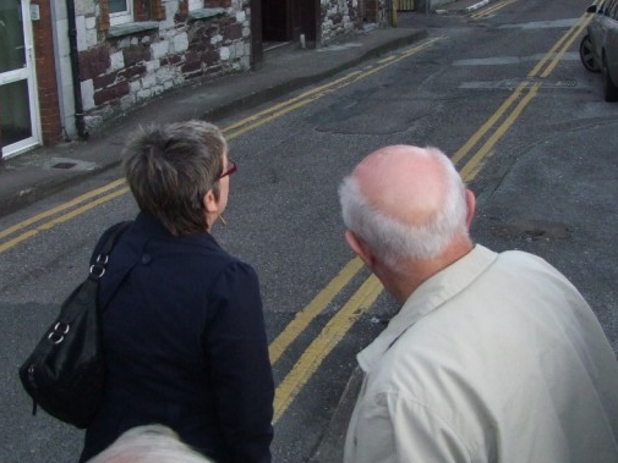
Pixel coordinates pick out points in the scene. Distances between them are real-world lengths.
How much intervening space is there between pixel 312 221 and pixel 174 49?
22.9 feet

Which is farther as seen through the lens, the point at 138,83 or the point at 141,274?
the point at 138,83

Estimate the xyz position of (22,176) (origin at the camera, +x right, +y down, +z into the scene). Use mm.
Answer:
(-2988, -576, 10070)

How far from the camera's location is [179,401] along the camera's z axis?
2.87 meters

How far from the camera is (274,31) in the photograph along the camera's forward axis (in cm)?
2027

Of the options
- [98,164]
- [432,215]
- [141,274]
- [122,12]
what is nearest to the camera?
[432,215]

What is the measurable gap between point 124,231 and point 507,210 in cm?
585

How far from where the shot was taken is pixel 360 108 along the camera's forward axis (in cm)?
1367

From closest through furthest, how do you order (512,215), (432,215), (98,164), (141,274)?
(432,215) → (141,274) → (512,215) → (98,164)

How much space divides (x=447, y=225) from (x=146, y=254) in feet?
3.24

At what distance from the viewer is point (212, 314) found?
9.02ft

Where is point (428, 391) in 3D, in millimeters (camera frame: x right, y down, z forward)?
(251, 335, 2081)

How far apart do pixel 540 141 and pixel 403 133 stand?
5.44ft

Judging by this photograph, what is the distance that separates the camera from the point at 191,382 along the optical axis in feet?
9.32

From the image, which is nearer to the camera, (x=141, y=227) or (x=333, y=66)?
(x=141, y=227)

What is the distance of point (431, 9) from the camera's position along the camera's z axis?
3014 cm

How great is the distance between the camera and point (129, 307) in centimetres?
280

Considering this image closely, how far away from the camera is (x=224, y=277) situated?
2786 mm

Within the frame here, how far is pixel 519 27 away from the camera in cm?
2485

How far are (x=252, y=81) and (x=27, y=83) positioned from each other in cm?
510

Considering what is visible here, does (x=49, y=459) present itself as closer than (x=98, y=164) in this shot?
Yes

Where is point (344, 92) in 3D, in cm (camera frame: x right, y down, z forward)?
(56, -221, 1525)

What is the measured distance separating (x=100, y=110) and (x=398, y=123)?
3.85 meters
